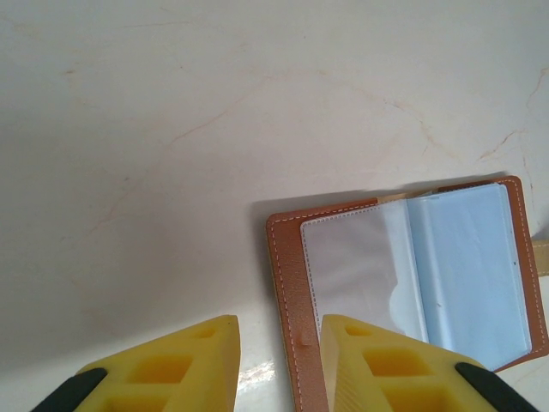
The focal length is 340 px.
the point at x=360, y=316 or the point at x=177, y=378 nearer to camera The closer one is the point at x=177, y=378.
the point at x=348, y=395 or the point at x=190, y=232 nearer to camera The closer one is the point at x=348, y=395.
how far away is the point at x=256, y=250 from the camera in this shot 149 mm from the camera.
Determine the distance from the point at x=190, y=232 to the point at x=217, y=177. 26 mm
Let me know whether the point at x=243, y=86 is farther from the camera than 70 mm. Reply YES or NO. YES.
